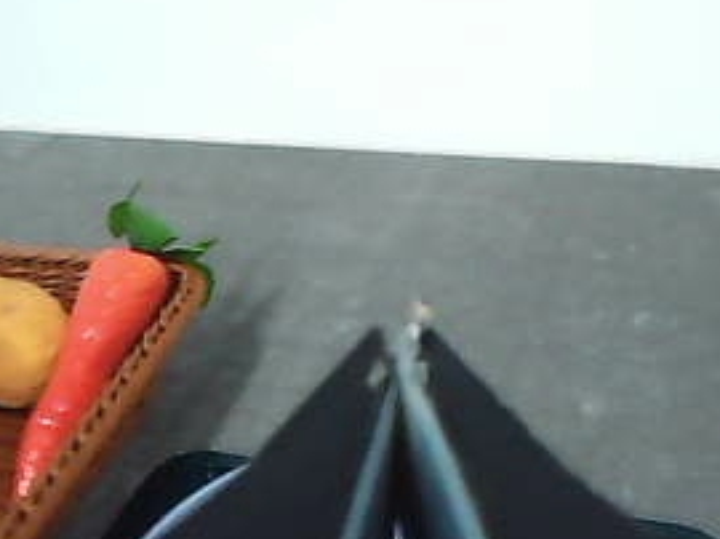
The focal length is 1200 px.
<question>Would you say pixel (217, 526) lies more than 5.2 cm from where the camera is?</question>
<answer>yes</answer>
<question>What's the camera depth reading for pixel (222, 468)? No need to be exact.</question>
<answer>Somewhere near 59 cm.</answer>
<question>How far away does pixel (473, 524) sit from the point where this was shot? No need to be exact.</question>
<answer>Depth: 9 cm.</answer>
<question>What is the depth separation between pixel (153, 278) and pixel (276, 185), the farther of the two? No need to be exact.</question>
<answer>About 24 cm further away.</answer>
